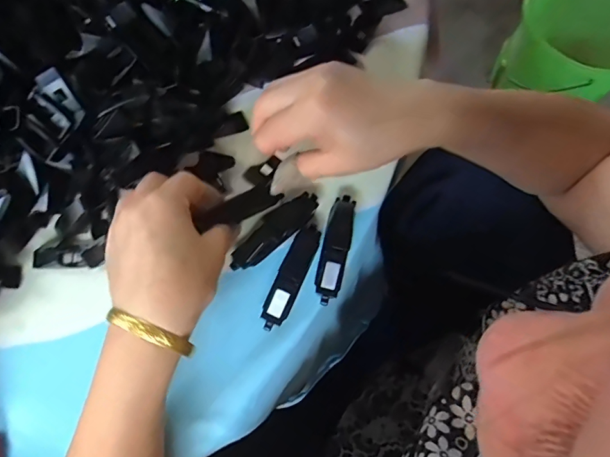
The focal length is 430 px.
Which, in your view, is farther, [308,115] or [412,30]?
[412,30]

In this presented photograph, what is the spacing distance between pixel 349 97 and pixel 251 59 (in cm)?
12.5

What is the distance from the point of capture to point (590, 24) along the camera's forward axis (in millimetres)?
926

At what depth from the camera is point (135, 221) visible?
24.4cm

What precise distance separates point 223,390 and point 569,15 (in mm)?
1046

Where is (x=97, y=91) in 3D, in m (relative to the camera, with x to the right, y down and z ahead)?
(-0.159, -0.105, 0.316)

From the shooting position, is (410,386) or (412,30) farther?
(410,386)

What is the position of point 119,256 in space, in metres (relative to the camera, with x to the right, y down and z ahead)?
(-0.109, 0.016, 0.242)

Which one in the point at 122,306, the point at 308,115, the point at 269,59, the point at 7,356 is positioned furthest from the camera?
the point at 269,59

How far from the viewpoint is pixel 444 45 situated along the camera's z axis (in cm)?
140.4

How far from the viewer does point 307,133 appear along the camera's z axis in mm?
267

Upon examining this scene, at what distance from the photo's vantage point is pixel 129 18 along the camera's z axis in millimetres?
302

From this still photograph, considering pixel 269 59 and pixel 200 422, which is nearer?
pixel 200 422

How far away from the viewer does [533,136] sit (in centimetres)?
33.5

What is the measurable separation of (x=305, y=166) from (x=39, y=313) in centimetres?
22.0

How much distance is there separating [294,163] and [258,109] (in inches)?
1.74

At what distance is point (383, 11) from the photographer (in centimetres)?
38.3

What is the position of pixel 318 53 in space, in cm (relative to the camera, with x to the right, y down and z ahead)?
(1.1, -14.8, 36.3)

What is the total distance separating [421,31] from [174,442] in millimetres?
387

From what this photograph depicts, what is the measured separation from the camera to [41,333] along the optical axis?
0.29 meters

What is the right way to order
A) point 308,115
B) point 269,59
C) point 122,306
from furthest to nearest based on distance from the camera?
point 269,59 → point 308,115 → point 122,306

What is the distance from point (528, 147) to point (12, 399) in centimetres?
41.7

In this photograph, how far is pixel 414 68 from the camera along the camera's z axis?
382 millimetres
